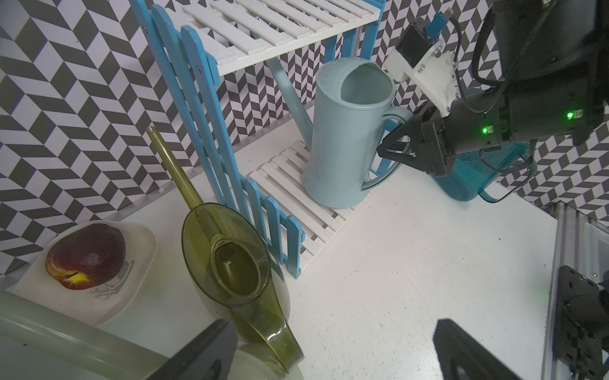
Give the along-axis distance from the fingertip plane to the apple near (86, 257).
The apple near (86, 257) is 158 mm ahead.
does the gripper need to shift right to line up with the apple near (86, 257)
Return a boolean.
false
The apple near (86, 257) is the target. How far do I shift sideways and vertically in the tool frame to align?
Shift 308 mm to the left and 107 mm down.
